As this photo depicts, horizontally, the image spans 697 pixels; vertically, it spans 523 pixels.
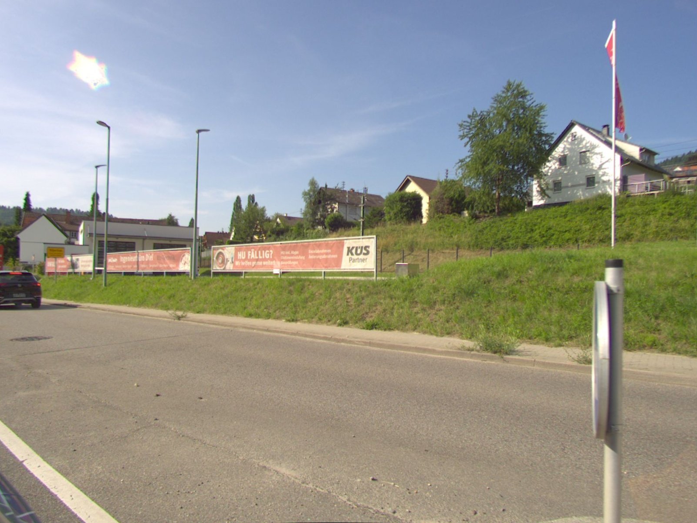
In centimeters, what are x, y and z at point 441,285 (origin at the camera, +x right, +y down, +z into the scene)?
(217, 55, 1029)

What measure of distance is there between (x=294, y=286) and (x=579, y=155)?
45.0 meters

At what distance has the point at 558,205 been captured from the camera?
40.6m

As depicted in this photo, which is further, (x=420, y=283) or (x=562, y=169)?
(x=562, y=169)

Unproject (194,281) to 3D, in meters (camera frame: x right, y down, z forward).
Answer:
(-5.49, 0.69, 15.37)

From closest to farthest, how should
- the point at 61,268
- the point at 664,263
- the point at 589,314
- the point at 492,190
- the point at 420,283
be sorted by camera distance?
1. the point at 589,314
2. the point at 664,263
3. the point at 420,283
4. the point at 61,268
5. the point at 492,190

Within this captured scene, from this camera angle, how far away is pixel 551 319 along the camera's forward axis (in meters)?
8.14

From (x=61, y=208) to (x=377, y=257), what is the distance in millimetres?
79835

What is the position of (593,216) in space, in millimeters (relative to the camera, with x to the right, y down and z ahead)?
(19665, -3520, 35493)

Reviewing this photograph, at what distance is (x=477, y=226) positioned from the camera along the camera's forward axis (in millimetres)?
44297

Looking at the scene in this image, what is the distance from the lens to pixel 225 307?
10896mm

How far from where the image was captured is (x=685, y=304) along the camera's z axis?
7556 mm

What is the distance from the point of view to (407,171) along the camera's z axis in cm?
6840

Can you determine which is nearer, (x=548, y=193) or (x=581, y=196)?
(x=581, y=196)

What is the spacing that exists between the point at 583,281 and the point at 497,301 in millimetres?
1737

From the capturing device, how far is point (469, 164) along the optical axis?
45.7 meters

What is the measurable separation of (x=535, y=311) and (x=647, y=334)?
183 centimetres

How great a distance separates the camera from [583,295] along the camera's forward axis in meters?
8.50

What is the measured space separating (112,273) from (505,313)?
18.5m

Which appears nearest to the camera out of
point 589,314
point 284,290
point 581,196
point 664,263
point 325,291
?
point 589,314

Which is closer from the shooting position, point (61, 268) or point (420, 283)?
point (420, 283)

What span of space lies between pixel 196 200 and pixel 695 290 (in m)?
15.9

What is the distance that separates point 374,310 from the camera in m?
10.2
